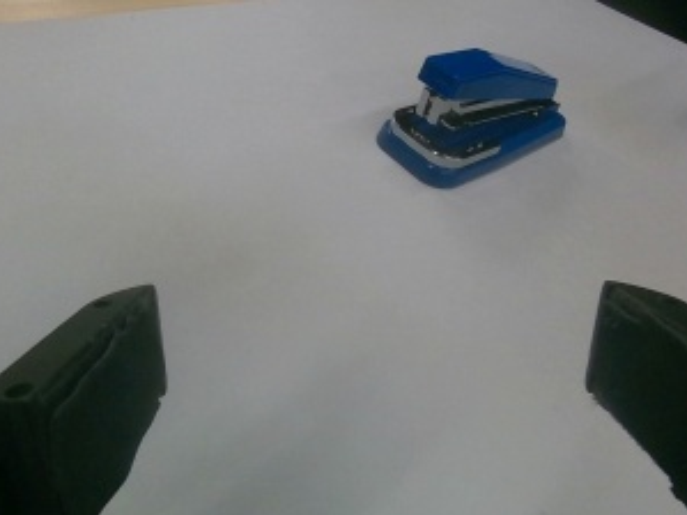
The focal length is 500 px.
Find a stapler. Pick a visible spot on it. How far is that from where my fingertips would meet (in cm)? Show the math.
Where the fingertips would meet: at (369, 309), depth ≈ 11.4 cm
Stapler: at (483, 118), depth ≈ 27.8 cm
Ahead = object depth − fingertip depth = 27.8 − 11.4 = 16.4 cm
Right of the fingertips ≈ 7.8 cm
Down from the fingertips ≈ -9.6 cm
Total distance = √(ahead² + right² + down²) = √(16.4² + 7.8² + (-9.6)²) = 20.5 cm
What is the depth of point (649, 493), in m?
0.174
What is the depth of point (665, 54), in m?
0.482
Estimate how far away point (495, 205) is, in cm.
26.9
